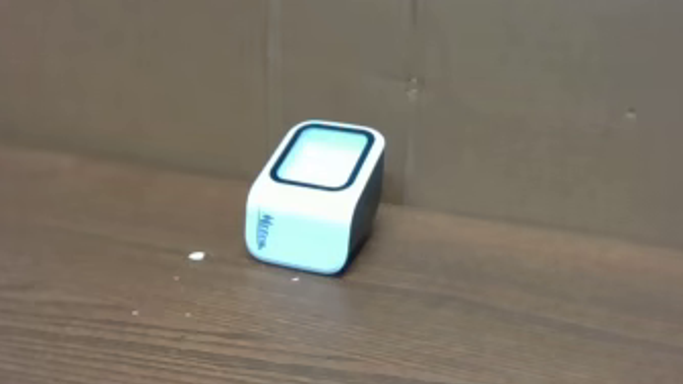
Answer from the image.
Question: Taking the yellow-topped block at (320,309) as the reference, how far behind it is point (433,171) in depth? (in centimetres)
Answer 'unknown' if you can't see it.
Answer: unknown

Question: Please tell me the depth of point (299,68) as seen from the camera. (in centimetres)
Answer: 65.7

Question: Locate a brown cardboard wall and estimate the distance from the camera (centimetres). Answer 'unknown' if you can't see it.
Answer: (627,45), 54.5 cm

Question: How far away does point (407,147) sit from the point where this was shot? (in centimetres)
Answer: 64.5

